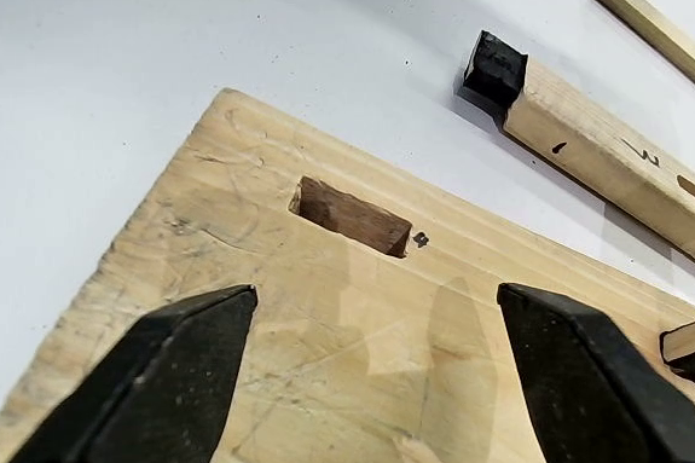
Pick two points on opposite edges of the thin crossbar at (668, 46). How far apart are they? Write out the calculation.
Real size ≈ 2.5 cm
Edges: (662, 55), (681, 32)
Size in pixels = √((681 - 662)² + (55 - 32)²) = 30 px
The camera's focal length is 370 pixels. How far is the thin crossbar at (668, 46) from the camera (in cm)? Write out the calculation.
Depth = focal length · real size / size in pixels = 370 · 2.5 / 30 = 30.8 cm
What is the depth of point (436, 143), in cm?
17.8
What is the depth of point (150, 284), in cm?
9.7
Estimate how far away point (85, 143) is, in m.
0.124
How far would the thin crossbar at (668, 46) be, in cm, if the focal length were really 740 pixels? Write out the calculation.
Depth = focal length · real size / size in pixels = 740 · 2.5 / 30 = 61.7 cm
